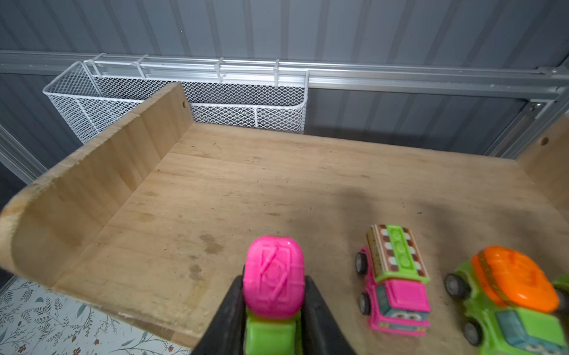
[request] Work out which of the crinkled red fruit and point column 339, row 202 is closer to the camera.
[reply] no crinkled red fruit visible
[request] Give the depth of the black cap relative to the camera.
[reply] no black cap in view
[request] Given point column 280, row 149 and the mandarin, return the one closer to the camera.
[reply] mandarin not found
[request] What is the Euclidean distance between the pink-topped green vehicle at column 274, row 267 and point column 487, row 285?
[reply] 4.7 inches
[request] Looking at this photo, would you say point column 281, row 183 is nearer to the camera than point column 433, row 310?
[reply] no
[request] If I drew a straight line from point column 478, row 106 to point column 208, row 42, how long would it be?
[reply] 18.6 inches
